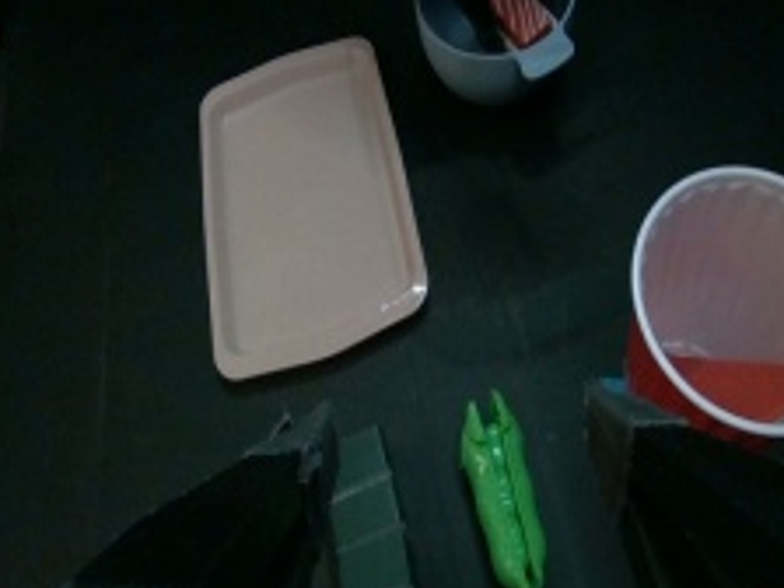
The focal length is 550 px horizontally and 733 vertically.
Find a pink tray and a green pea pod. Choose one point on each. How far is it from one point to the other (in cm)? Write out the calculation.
Pink tray: at (309, 201), depth ≈ 42.1 cm
Green pea pod: at (505, 502), depth ≈ 29.8 cm
Difference across the image ≈ 20.0 cm
Depth difference = 42.1 - 29.8 = 12.3 cm
Distance = sqrt(difference across the image^2 + depth difference^2) = sqrt(20.0^2 + 12.3^2) = 23.5 cm
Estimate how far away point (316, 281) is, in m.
0.39
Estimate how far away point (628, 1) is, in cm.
47.9
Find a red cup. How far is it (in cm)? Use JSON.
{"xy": [757, 299], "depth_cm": 28.2}
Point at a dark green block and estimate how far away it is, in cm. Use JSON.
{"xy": [372, 551], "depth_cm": 28.3}
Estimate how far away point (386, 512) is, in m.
0.29
